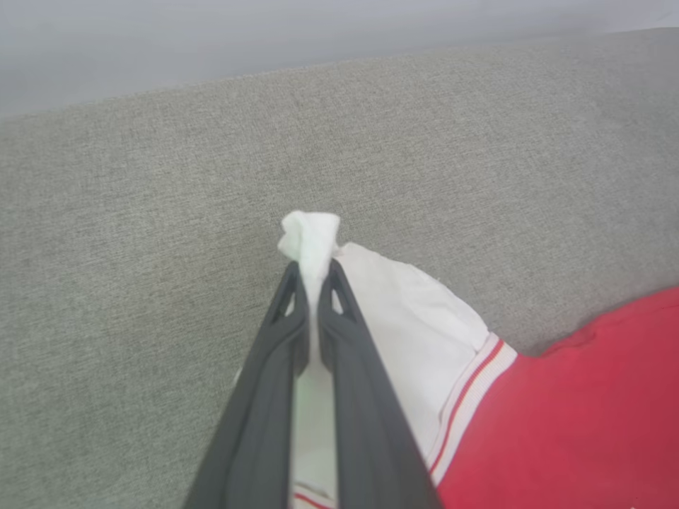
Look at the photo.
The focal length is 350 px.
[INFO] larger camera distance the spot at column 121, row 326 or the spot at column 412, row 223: The spot at column 412, row 223.
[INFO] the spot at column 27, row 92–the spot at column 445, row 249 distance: 42.6 cm.
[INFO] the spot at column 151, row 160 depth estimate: 20.2 cm.
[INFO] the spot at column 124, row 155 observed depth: 20.1 cm.
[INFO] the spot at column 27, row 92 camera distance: 32.5 cm.
